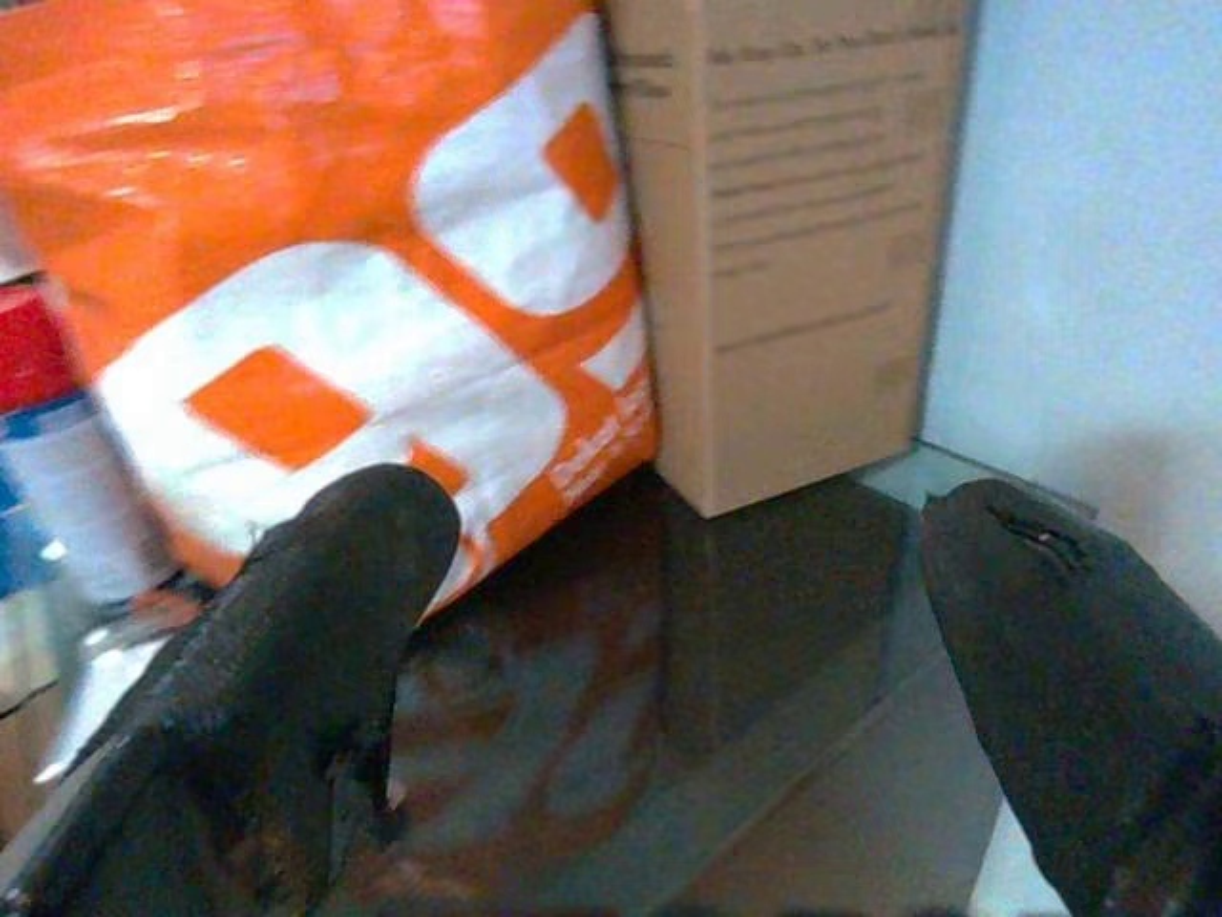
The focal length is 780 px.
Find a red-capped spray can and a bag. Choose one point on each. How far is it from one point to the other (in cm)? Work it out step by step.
Red-capped spray can: at (62, 453), depth ≈ 43.0 cm
Bag: at (329, 228), depth ≈ 34.6 cm
Difference in the image plane ≈ 20.6 cm
Depth difference = 43.0 - 34.6 = 8.4 cm
Straight-line distance = √(difference in the image plane² + depth difference²) = √(20.6² + 8.4²) = 22.2 cm
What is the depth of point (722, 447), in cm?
48.8
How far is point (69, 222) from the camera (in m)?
0.33
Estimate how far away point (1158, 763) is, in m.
0.06
